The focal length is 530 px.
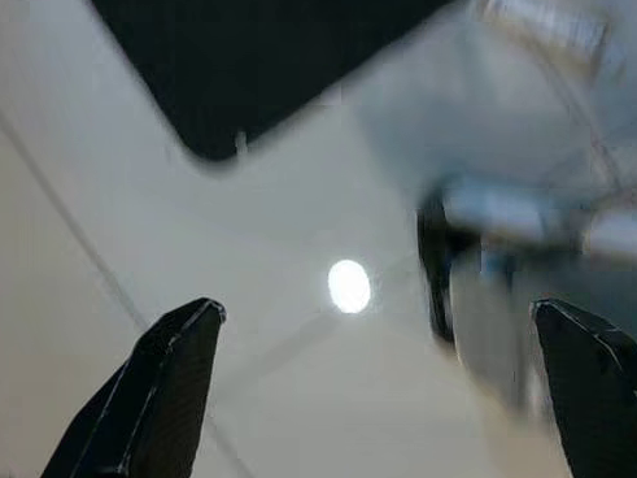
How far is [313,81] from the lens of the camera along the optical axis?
2.024ft

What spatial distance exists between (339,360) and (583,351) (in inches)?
23.14

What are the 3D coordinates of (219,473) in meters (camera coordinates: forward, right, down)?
(0.688, -0.129, 0.306)

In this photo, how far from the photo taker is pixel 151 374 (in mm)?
82

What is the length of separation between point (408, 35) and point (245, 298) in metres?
0.367

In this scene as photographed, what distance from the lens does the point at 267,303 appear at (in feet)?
2.168

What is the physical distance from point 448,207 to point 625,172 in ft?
0.801

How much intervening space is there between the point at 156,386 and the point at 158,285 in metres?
0.619

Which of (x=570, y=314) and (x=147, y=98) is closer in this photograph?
(x=570, y=314)

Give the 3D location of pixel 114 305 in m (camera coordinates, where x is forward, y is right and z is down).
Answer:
(0.680, -0.258, 0.085)

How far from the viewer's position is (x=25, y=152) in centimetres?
67.8

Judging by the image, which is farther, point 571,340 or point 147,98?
point 147,98

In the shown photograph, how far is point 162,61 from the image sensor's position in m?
0.632

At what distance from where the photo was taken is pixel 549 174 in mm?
608

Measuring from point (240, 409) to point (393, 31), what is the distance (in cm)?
50.0

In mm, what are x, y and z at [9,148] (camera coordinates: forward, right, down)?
(680, -387, -113)

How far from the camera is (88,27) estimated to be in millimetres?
650

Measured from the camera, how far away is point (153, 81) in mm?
640

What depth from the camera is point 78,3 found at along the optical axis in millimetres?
648

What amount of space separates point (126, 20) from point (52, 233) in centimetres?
27.8

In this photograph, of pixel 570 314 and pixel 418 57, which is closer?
pixel 570 314
